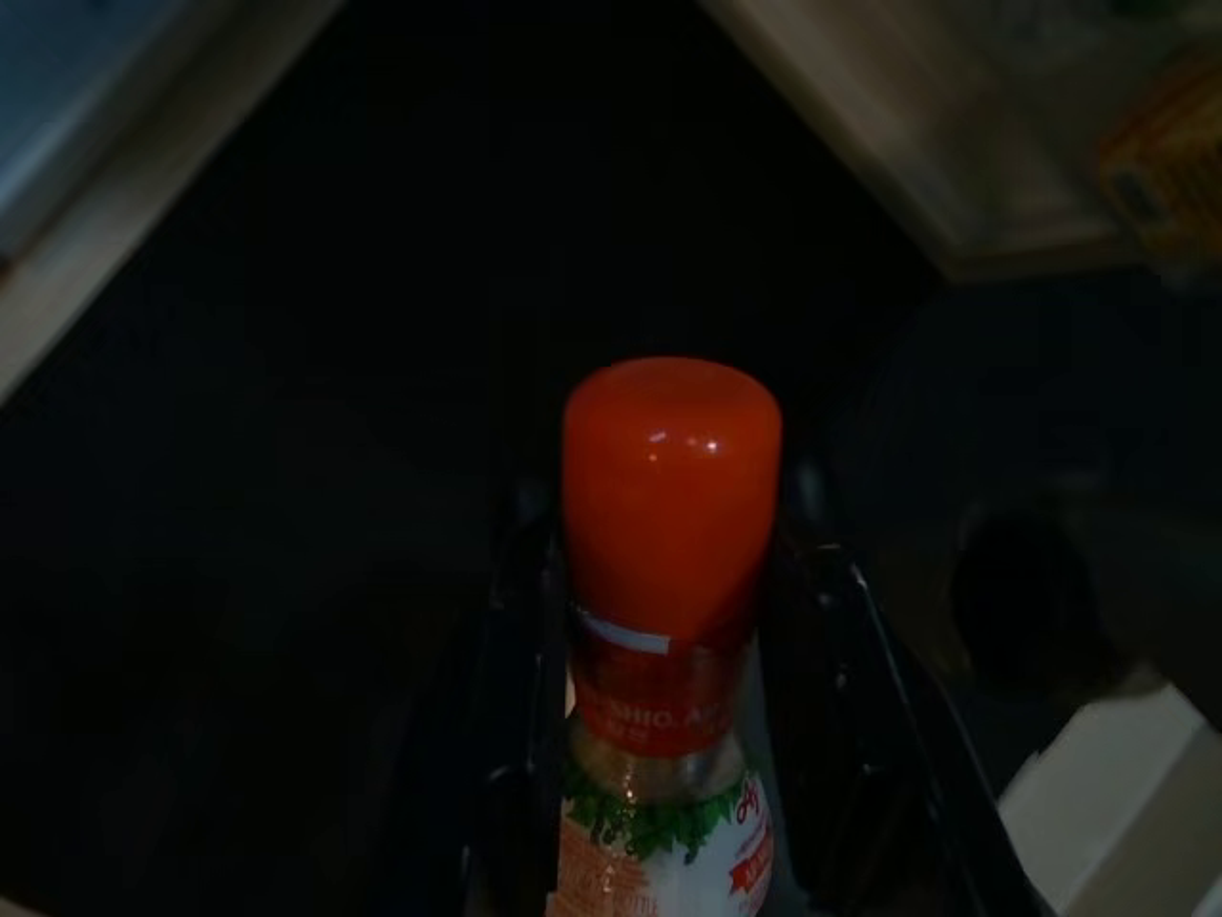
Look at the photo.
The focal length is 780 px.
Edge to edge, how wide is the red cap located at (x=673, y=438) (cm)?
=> The real width of the red cap located at (x=673, y=438) is roughly 2.4 cm.
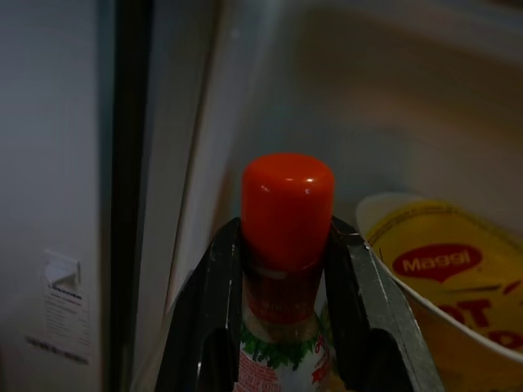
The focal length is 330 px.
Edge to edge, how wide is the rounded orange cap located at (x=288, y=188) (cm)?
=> The real width of the rounded orange cap located at (x=288, y=188) is roughly 2.3 cm.
